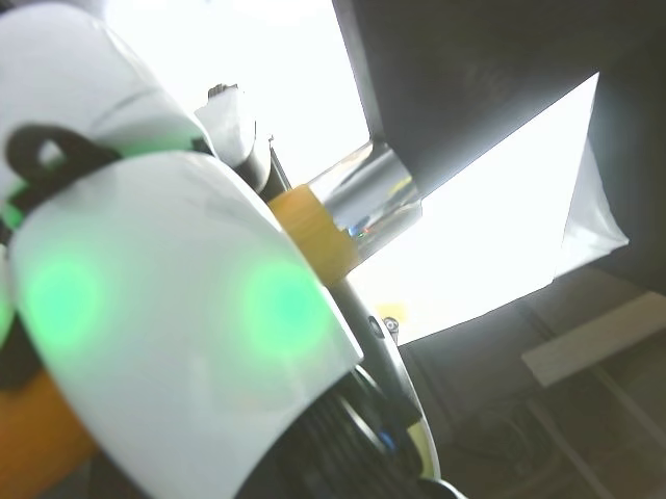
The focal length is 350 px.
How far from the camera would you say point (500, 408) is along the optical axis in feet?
6.437

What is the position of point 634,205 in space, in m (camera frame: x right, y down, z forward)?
(0.488, -0.127, 0.567)

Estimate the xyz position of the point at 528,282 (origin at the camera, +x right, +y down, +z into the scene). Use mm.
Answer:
(376, 4, 708)

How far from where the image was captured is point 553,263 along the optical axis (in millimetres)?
683

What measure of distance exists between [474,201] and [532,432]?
70.66 inches

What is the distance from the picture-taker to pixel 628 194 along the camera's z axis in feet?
1.832

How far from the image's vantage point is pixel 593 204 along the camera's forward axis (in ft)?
1.932

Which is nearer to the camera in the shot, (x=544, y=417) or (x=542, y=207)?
(x=542, y=207)

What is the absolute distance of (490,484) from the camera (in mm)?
1825

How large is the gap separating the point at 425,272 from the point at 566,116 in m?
0.314

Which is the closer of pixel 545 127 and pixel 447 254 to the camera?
pixel 545 127

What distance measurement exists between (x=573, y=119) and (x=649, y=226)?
10.78 inches

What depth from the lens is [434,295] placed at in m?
0.678

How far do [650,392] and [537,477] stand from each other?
2.274 feet

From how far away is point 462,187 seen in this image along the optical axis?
0.512m

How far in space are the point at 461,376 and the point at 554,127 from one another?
1.903m

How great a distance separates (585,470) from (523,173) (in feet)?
5.892

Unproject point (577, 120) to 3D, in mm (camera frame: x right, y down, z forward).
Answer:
(322, -224, 467)

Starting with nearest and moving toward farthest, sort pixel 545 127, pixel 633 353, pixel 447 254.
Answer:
pixel 545 127 < pixel 447 254 < pixel 633 353

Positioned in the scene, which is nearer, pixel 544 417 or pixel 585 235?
pixel 585 235

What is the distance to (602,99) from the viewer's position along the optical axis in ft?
1.521

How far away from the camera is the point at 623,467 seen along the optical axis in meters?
1.557

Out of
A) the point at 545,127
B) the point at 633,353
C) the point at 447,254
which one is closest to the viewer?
the point at 545,127
